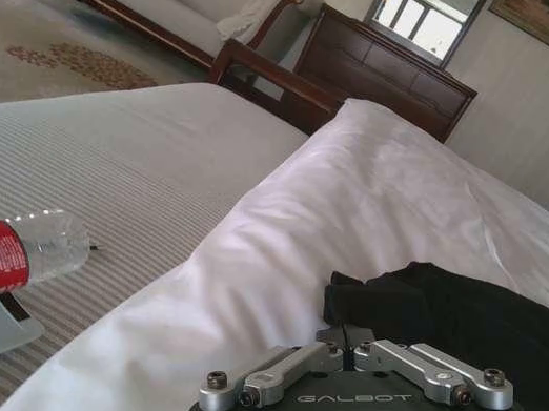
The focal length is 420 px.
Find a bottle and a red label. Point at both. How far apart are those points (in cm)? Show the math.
Bottle: pixel (38, 246), depth ~ 36.1 cm
Red label: pixel (3, 253), depth ~ 33.4 cm
Difference across the image ~ 1.2 cm
Depth difference = 36.1 - 33.4 = 2.7 cm
Total distance = sqrt(difference across the image**2 + depth difference**2) = sqrt(1.2**2 + 2.7**2) = 3.0 cm
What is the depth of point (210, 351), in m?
0.214
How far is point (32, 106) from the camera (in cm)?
68.5
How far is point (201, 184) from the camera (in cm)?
73.6
